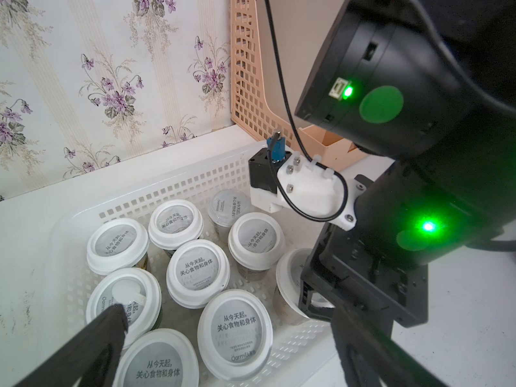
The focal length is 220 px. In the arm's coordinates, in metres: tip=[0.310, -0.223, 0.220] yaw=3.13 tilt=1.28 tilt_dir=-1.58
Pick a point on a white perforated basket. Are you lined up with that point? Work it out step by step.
White perforated basket: at (229, 176)
Spot straight below the gripper: (231, 369)
Error right in the image ≈ -0.003 m
Error up in the image ≈ 0.238 m
Image right, in the arm's axes = (cos(yaw), sin(yaw)) = (cos(3.13), sin(3.13)) = (-1.000, 0.012)
Image up, in the arm's axes = (-sin(yaw), cos(yaw)) = (-0.012, -1.000)
Move = error right * image right + error up * image up = -0.003 * (-1.000, 0.012) + 0.238 * (-0.012, -1.000) = (0.000, -0.238) m
Target = tip + move = (0.310, -0.223) + (0.000, -0.238) = (0.310, -0.461) m
Length of the move = sqrt(0.000^2 + (-0.238)^2) = 0.238 m
Lined up (within 0.02 m)? 0.238 >= 0.02, so no
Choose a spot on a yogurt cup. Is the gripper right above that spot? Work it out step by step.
Yogurt cup: at (199, 268)
Spot straight below the gripper: (231, 369)
Error right in the image ≈ -0.036 m
Error up in the image ≈ 0.088 m
Image right, in the arm's axes = (cos(yaw), sin(yaw)) = (cos(3.13), sin(3.13)) = (-1.000, 0.012)
Image up, in the arm's axes = (-sin(yaw), cos(yaw)) = (-0.012, -1.000)
Move = error right * image right + error up * image up = -0.036 * (-1.000, 0.012) + 0.088 * (-0.012, -1.000) = (0.035, -0.088) m
Target = tip + move = (0.310, -0.223) + (0.035, -0.088) = (0.345, -0.311) m
Length of the move = sqrt(0.035^2 + (-0.088)^2) = 0.095 m
Lined up (within 0.02 m)? 0.095 >= 0.02, so no
